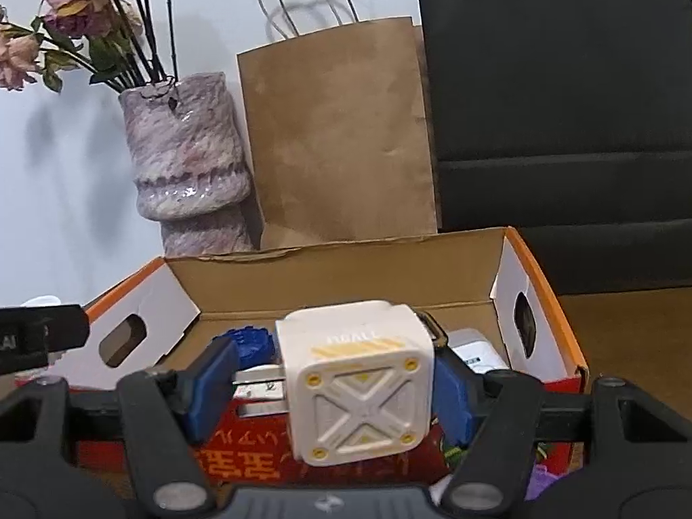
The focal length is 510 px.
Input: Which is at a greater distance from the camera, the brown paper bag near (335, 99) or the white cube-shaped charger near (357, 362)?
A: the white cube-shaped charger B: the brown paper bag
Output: B
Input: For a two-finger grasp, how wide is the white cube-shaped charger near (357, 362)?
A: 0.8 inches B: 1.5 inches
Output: B
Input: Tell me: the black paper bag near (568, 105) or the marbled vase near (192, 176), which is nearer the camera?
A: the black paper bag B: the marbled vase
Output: A
